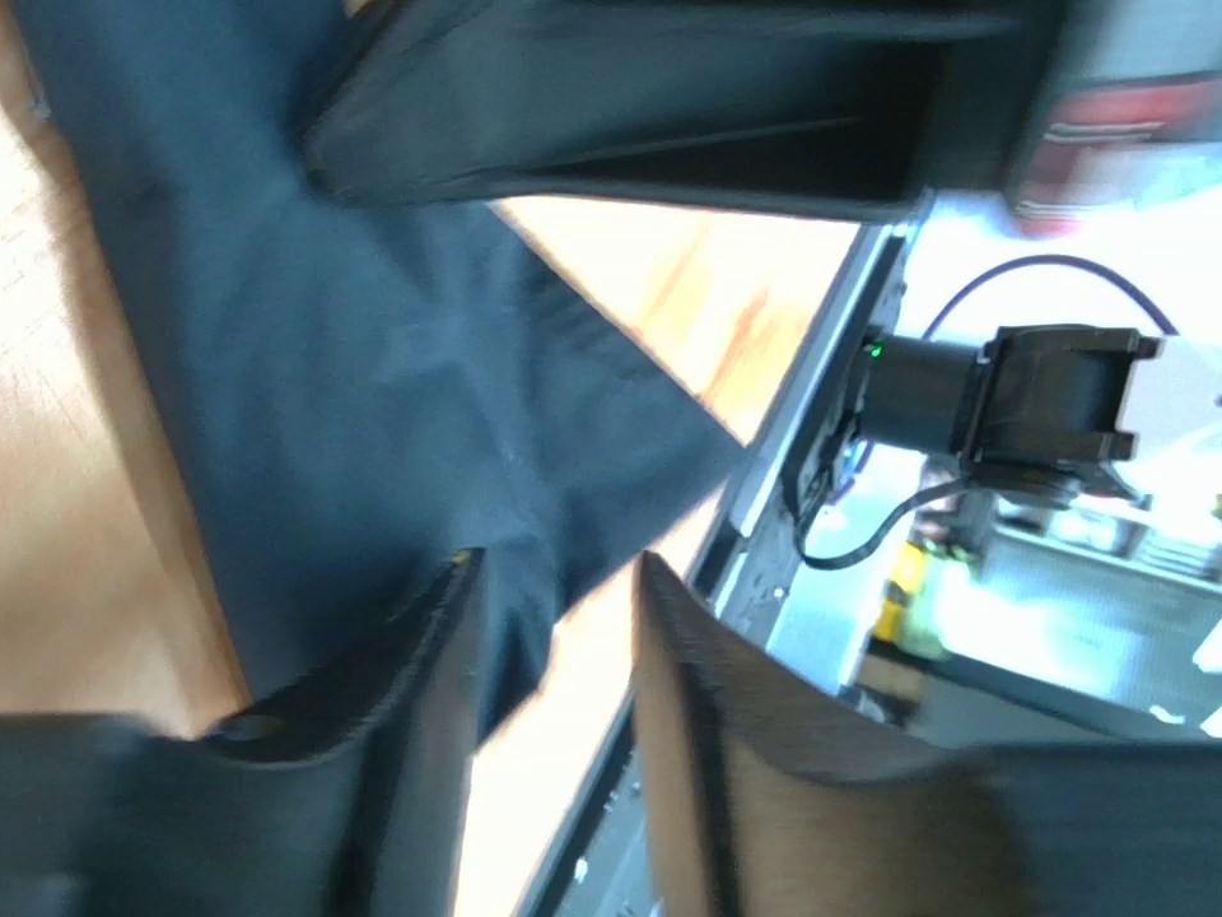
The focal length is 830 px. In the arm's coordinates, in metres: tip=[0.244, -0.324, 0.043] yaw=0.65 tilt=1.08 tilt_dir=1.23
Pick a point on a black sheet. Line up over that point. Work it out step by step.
Black sheet: pixel (418, 412)
Spot straight below the gripper: (442, 534)
Gap right in the picture ≈ -0.003 m
Gap up in the picture ≈ 0.025 m
Picture right, in the arm's axes = (cos(yaw), sin(yaw)) = (cos(0.65), sin(0.65)) = (0.796, 0.605)
Picture up, in the arm's axes = (-sin(yaw), cos(yaw)) = (-0.605, 0.796)
Move = gap right × picture right + gap up × picture up = -0.003 × (0.796, 0.605) + 0.025 × (-0.605, 0.796) = (-0.018, 0.018) m
New position = tip + move = (0.244, -0.324) + (-0.018, 0.018) = (0.226, -0.306) m
Length of the move = √((-0.018)² + 0.018²) = 0.025 m
Already lined up (within 0.02 m)? 0.025 ≥ 0.02, so no
